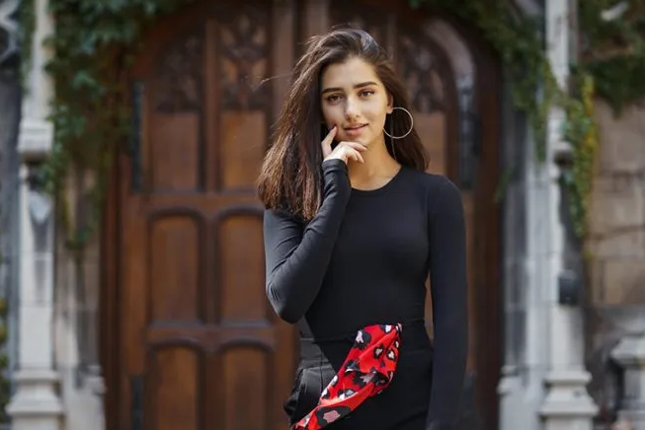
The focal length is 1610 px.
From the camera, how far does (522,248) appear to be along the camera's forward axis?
7354 mm

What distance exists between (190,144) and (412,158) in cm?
400

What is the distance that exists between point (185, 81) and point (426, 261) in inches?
167

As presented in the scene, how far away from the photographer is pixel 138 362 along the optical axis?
24.1 ft

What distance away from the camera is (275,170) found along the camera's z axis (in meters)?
3.39

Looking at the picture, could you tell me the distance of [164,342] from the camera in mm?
7348

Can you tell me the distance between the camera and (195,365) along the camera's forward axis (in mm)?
7349

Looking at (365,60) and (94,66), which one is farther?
(94,66)

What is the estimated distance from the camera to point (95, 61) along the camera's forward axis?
722 cm

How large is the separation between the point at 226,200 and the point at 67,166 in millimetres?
752

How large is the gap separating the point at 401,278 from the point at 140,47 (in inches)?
168

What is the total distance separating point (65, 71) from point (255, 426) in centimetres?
182

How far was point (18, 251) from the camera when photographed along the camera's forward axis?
717cm

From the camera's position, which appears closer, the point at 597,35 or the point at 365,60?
the point at 365,60

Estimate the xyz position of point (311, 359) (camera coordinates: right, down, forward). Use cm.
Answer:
(-2, 30, 335)

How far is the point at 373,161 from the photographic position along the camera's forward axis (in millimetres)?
3425

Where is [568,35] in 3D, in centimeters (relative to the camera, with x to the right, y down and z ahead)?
(110, -80, 721)

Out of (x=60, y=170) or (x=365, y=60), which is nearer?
(x=365, y=60)

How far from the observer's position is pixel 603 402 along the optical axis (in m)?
7.28

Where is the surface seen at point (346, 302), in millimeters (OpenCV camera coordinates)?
(48, 179, 3298)

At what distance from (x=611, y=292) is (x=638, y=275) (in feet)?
0.48
